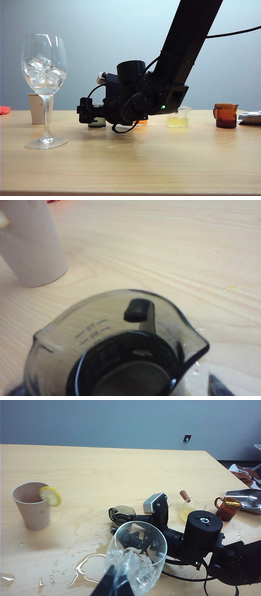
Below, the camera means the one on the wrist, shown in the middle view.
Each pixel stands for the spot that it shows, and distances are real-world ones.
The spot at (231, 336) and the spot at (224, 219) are 20 centimetres apart.
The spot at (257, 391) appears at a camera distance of 11 centimetres.
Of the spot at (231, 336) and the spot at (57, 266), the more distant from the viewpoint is the spot at (57, 266).
